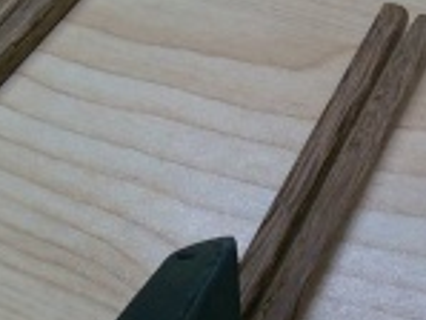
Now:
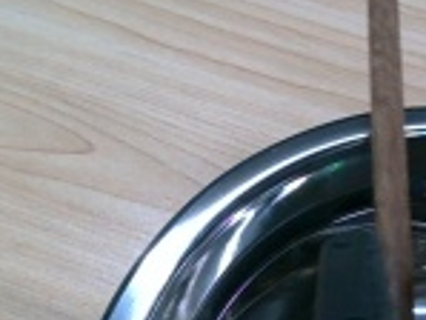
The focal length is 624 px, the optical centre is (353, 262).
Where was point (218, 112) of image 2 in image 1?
out of view
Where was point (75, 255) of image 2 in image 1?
out of view
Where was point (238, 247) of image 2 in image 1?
out of view
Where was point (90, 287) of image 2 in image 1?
out of view
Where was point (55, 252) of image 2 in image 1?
out of view
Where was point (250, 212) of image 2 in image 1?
out of view
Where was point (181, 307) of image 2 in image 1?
out of view
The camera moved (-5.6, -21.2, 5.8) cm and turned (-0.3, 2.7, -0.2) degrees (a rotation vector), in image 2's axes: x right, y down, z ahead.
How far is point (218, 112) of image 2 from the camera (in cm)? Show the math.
In image 1: out of view, so can't triangulate
Depth by eye ≈ 20.4 cm
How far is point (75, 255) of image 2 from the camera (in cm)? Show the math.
In image 1: out of view, so can't triangulate
Depth by eye ≈ 17.8 cm
